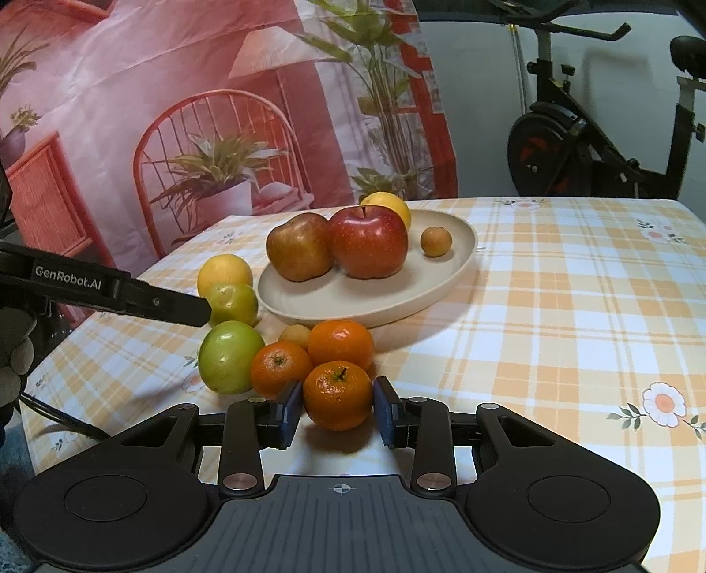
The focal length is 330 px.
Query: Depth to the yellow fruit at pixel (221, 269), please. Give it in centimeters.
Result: I'd say 29.1 centimeters.
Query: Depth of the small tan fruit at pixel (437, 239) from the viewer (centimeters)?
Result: Its depth is about 27.3 centimeters.
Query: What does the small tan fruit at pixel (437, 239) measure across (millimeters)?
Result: Just about 28 millimeters.
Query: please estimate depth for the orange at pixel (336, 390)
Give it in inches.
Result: 5.1 inches from the camera.
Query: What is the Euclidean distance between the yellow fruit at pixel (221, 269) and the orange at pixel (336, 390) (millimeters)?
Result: Close to 205 millimeters.
